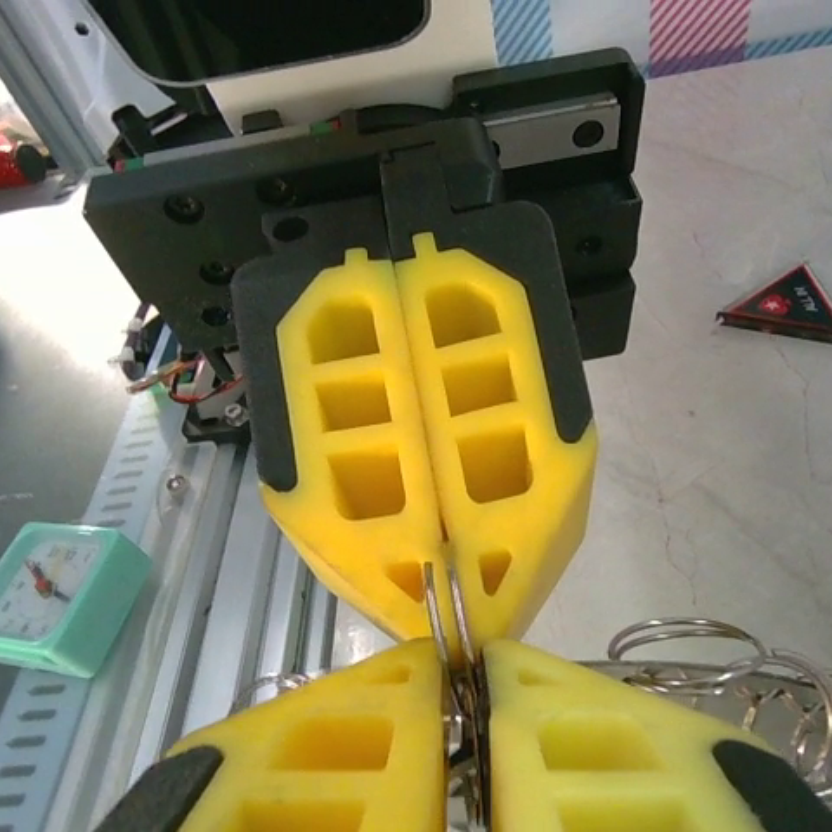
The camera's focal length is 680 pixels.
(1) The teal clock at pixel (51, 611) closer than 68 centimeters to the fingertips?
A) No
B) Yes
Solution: B)
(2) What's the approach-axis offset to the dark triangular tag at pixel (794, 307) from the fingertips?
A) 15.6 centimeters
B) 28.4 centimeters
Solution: B)
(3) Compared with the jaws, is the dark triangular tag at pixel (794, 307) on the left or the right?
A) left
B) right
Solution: B)
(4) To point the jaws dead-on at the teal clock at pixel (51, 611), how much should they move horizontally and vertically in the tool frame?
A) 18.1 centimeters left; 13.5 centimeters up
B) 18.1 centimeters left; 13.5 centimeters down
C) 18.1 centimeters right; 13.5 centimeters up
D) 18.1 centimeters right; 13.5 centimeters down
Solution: B)
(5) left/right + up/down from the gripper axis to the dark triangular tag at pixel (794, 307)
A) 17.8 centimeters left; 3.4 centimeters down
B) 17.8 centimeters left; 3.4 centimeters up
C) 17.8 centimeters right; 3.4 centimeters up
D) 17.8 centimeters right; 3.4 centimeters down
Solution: D)
